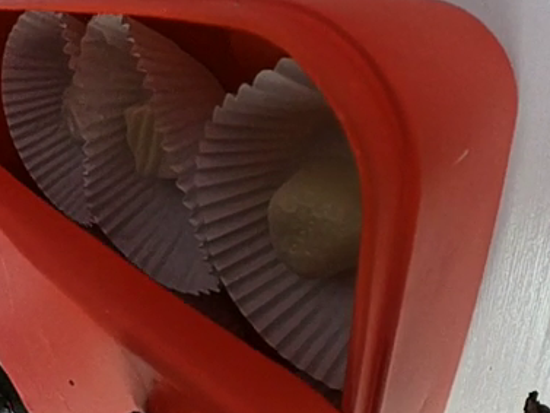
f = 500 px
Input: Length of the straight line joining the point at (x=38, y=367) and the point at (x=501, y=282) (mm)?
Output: 135 mm
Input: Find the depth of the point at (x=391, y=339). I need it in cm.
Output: 6.9 cm
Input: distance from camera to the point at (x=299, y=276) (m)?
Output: 0.128 m
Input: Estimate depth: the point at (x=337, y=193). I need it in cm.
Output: 11.4 cm
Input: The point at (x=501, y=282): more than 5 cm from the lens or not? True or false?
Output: True
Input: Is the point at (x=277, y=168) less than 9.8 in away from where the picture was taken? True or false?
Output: True
